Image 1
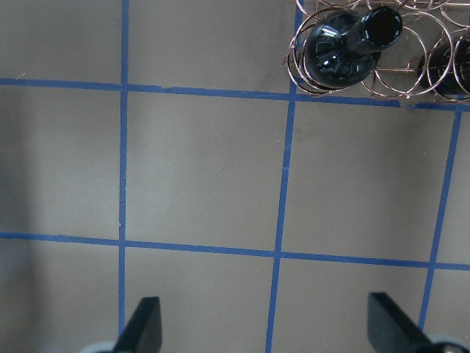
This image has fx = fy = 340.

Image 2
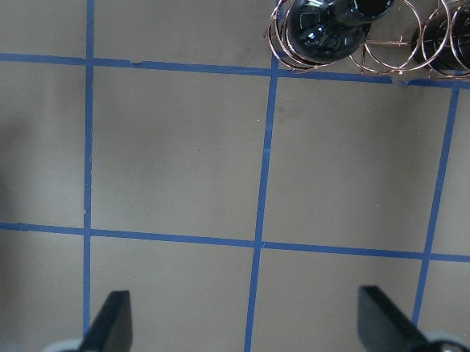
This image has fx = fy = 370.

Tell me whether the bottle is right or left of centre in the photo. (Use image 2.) Right.
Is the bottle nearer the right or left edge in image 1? Right.
